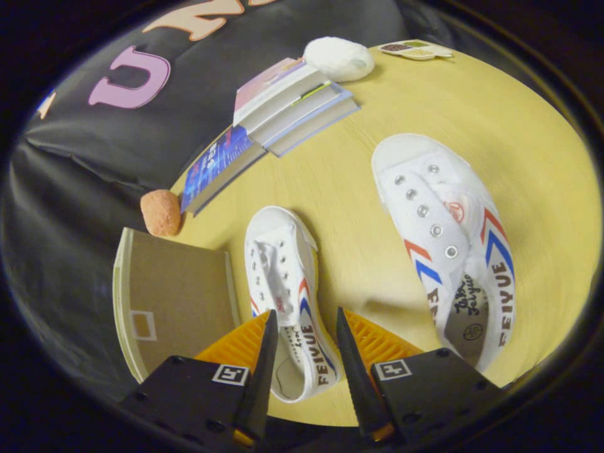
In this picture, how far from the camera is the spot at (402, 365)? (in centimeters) 5.9 centimeters
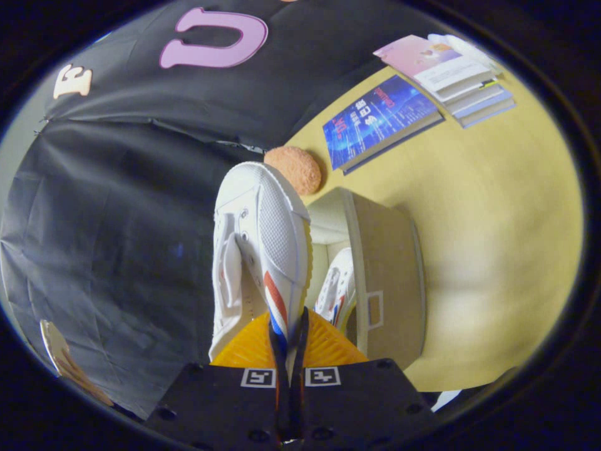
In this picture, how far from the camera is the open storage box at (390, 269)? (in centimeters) 20.4 centimeters
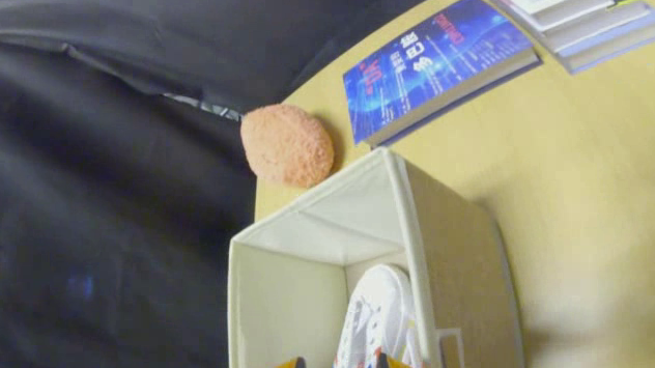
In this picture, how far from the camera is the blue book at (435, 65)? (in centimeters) 39.7 centimeters
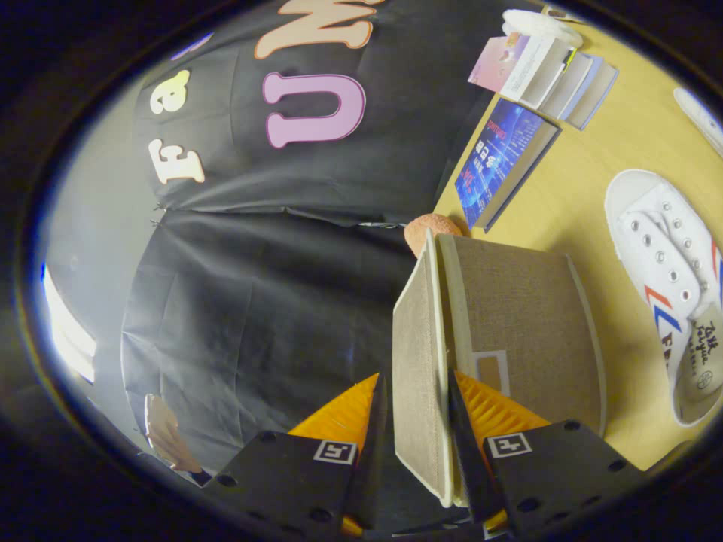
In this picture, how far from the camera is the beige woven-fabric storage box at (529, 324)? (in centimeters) 16.0 centimeters
